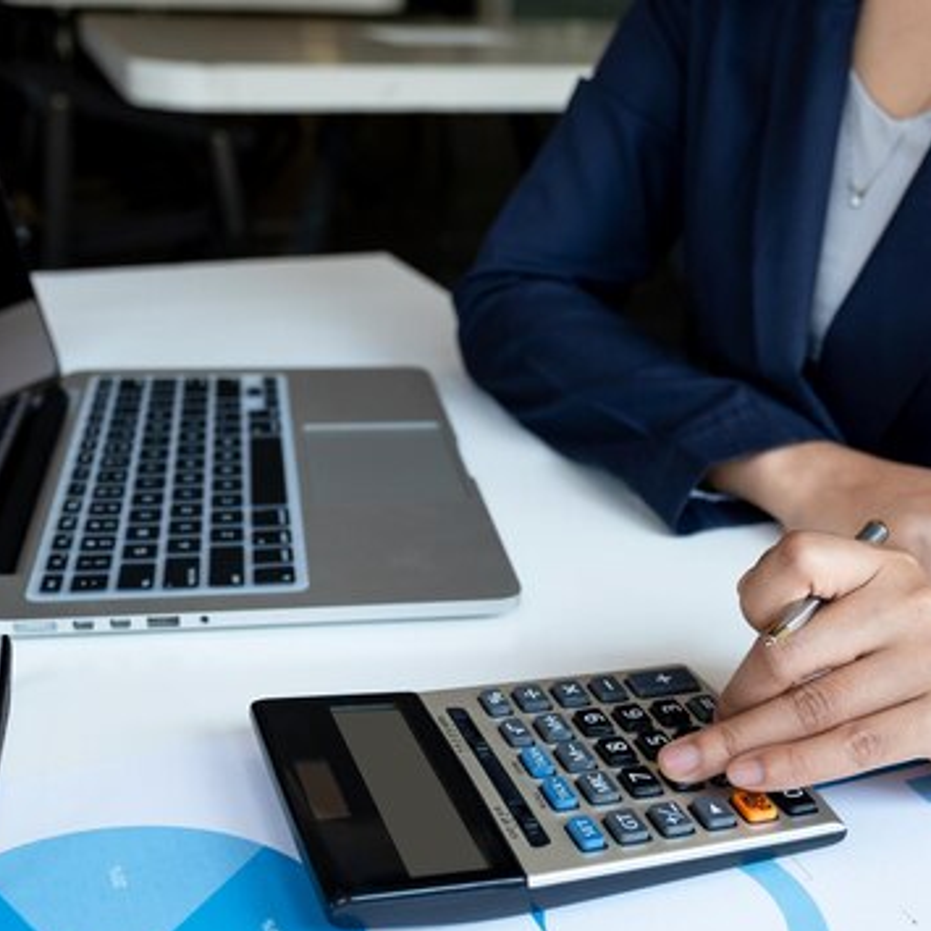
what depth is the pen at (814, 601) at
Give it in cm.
I'd estimate 62.9cm.

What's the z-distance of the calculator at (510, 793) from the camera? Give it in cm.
Maybe 59.6cm.

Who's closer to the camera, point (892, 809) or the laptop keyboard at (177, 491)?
Point (892, 809), I think.

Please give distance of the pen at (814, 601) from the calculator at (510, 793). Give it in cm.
Approximately 11.8cm.

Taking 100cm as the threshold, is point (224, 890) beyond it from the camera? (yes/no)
no

